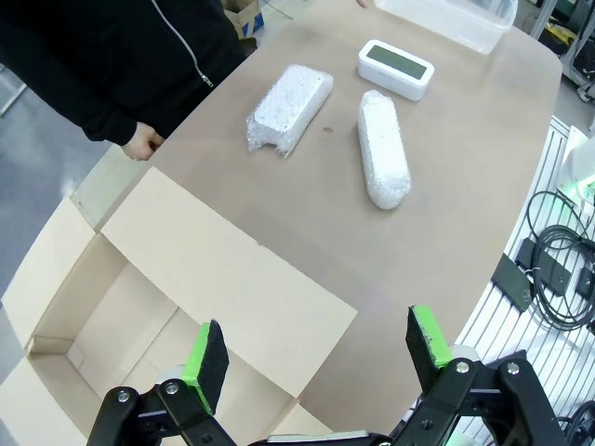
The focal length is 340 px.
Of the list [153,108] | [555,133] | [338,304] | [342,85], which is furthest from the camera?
[555,133]

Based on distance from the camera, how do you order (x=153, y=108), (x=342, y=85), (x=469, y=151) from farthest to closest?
1. (x=153, y=108)
2. (x=342, y=85)
3. (x=469, y=151)

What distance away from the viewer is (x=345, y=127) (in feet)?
1.83

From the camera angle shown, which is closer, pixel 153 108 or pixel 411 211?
pixel 411 211

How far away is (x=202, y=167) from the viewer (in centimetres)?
55.6

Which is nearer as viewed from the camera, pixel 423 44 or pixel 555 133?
pixel 423 44

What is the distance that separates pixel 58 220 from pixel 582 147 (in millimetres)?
1145

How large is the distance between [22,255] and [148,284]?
172.9 centimetres

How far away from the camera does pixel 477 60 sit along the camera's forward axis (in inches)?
23.13

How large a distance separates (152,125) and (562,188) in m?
0.99

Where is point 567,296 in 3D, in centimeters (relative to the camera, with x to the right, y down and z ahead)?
(60.2, 15.6, 56.2)

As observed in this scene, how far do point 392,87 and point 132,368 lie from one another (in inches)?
25.86

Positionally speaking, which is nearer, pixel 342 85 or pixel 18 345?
pixel 342 85

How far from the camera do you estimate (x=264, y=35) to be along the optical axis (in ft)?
6.10

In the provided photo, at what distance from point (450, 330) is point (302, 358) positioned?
23.8 cm

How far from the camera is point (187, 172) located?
1.826 feet

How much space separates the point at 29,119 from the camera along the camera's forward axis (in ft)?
6.10

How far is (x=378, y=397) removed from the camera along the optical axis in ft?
1.40

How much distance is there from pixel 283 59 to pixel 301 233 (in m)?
0.36

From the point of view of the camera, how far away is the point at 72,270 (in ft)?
1.34

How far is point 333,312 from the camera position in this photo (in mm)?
366

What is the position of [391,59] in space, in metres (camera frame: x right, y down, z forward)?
(0.172, -0.305, 0.542)

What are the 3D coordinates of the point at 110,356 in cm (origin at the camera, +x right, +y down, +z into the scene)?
(-30.6, 21.3, 46.3)
